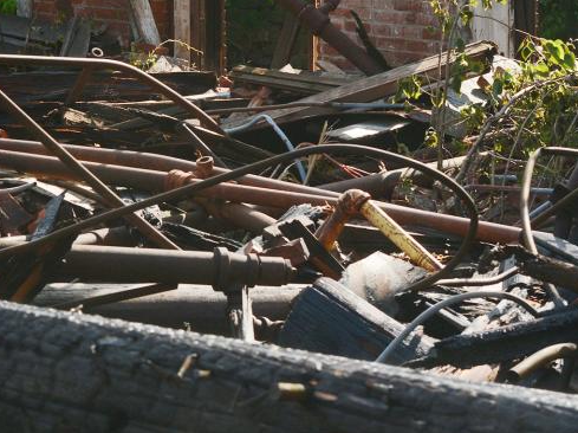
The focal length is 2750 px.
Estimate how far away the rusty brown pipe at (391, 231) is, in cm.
801.6
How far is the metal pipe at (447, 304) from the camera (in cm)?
595.1
